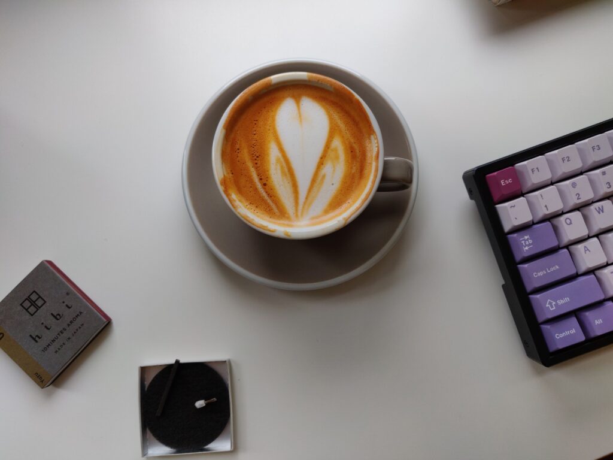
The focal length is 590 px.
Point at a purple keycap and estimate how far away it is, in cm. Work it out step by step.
Location: (566, 297)
Edge pixels: (534, 309), (599, 285)
Size in the image = sqrt((599 - 534)^2 + (309 - 285)^2) = 69 px
Actual size ≈ 4.2 cm
Distance = focal length * actual size / size in the image = 590 * 4.2 / 69 = 35.9 cm
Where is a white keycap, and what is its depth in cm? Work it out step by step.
Location: (514, 214)
Edge pixels: (500, 220), (529, 209)
Size in the image = sqrt((529 - 500)^2 + (220 - 209)^2) = 31 px
Actual size ≈ 1.8 cm
Distance = focal length * actual size / size in the image = 590 * 1.8 / 31 = 34.3 cm
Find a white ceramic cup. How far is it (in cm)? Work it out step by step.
Location: (379, 180)
Edge pixels: (212, 160), (410, 184)
Size in the image = sqrt((410 - 212)^2 + (184 - 160)^2) = 199 px
Actual size ≈ 11.1 cm
Distance = focal length * actual size / size in the image = 590 * 11.1 / 199 = 32.9 cm
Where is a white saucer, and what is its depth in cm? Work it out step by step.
Location: (300, 253)
Edge pixels: (184, 194), (414, 201)
Size in the image = sqrt((414 - 184)^2 + (201 - 194)^2) = 230 px
Actual size ≈ 14.1 cm
Distance = focal length * actual size / size in the image = 590 * 14.1 / 230 = 36.2 cm
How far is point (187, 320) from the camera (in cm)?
38.0
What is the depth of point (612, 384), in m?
0.380
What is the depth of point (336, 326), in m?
0.383
